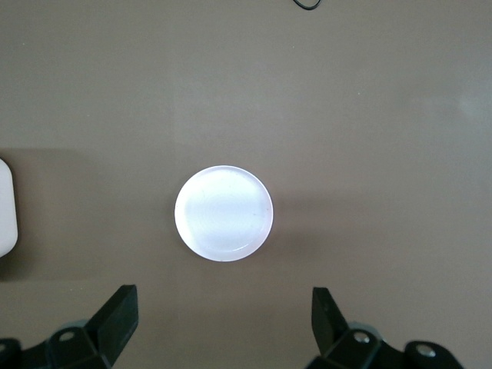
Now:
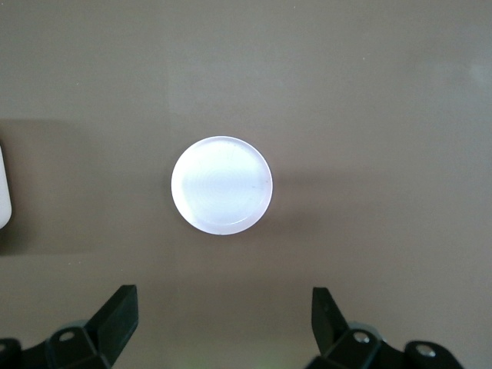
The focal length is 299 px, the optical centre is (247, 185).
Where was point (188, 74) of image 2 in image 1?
[193, 107]
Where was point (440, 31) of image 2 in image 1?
[429, 70]
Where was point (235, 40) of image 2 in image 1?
[238, 76]
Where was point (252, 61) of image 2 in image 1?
[254, 96]
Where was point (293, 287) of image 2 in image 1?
[293, 314]
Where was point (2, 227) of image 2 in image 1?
[9, 251]
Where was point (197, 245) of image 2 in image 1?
[198, 272]
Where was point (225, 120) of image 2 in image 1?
[228, 150]
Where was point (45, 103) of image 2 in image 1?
[57, 133]
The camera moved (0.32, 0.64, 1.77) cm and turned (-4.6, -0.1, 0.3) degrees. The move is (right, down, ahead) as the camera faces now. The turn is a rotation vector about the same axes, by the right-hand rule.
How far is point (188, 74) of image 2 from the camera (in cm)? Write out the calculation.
In image 1: (193, 107)
Lens distortion: small
With the camera's turn undone = (193, 107) rotated by (4.6, 0.1, -0.3) degrees = (192, 81)
Disparity in y = 81 - 74 = 7 px, too small to triangulate
Estimated depth ≈ 52.3 cm
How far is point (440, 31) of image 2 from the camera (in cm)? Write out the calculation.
In image 1: (429, 70)
Lens distortion: small
With the camera's turn undone = (429, 70) rotated by (4.6, 0.1, -0.3) degrees = (435, 40)
Disparity in y = 40 - 31 = 9 px, too small to triangulate
Estimated depth ≈ 51.9 cm
